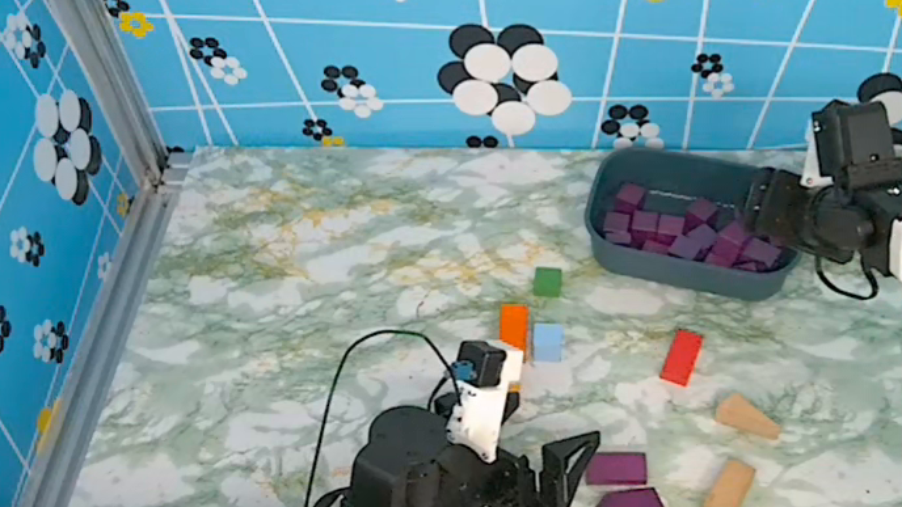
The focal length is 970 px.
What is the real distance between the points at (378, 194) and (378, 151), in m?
0.07
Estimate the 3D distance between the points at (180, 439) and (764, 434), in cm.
59.6
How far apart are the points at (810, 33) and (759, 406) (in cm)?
44.2
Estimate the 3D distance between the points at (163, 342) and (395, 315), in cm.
25.5
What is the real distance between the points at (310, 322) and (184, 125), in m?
0.35
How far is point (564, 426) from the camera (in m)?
0.99
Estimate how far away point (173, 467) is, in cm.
96.7
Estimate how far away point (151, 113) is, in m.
1.22
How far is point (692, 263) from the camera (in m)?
1.08
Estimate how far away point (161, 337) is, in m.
1.07
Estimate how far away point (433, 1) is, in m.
1.10
